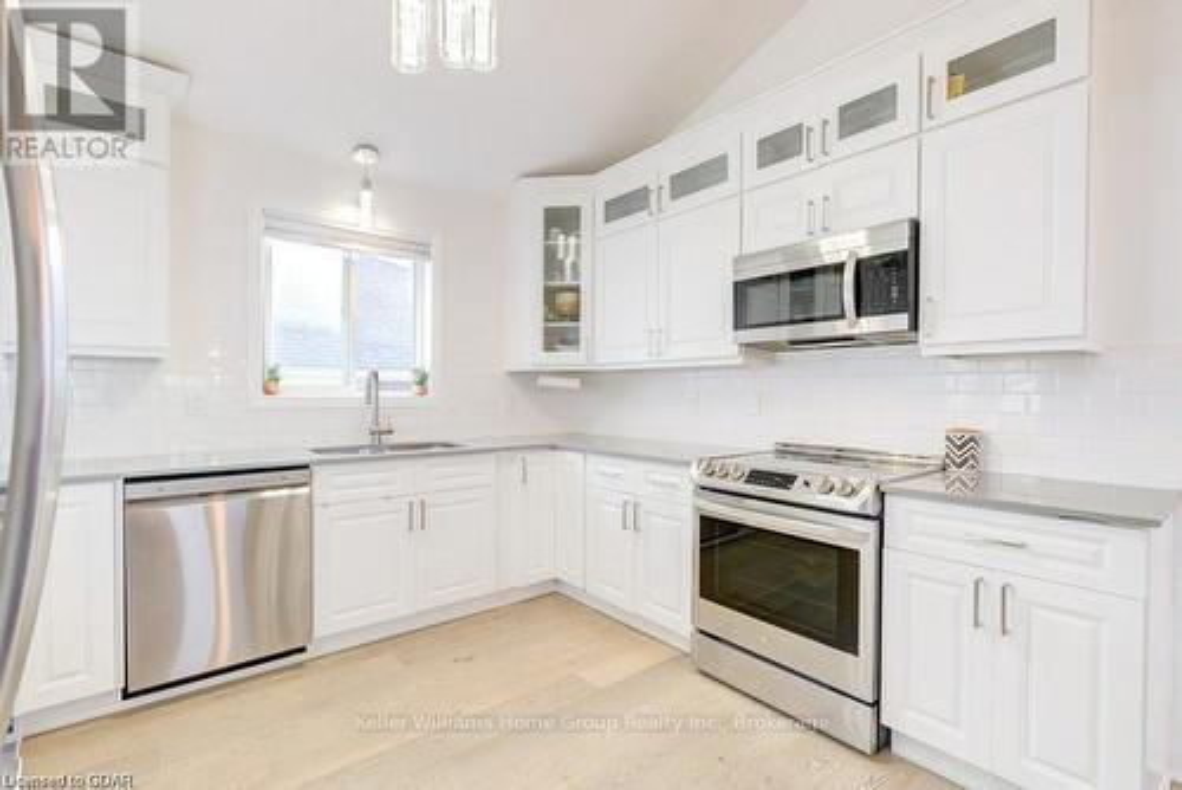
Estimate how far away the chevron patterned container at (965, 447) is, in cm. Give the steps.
Opposite edges: (963, 427), (963, 472)
True size ≈ 17.2 cm
Apparent size = 472 − 427 = 45 px
Focal length ≈ 610 px
Distance = focal length × true size / apparent size = 610 × 17.2 / 45 = 233.2 cm
